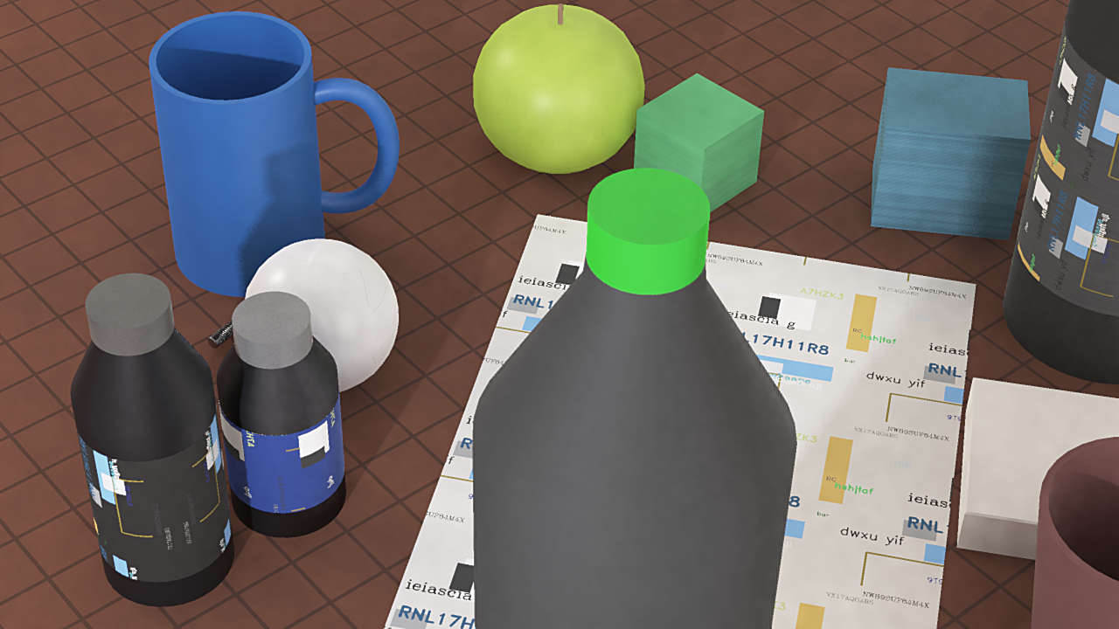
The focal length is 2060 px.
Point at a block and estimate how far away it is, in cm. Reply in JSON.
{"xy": [950, 153], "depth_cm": 95.5}
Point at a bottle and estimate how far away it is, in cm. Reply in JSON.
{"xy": [281, 419], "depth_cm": 79.0}
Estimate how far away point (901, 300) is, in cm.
95.0
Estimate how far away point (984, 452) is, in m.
0.848
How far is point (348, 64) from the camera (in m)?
1.081
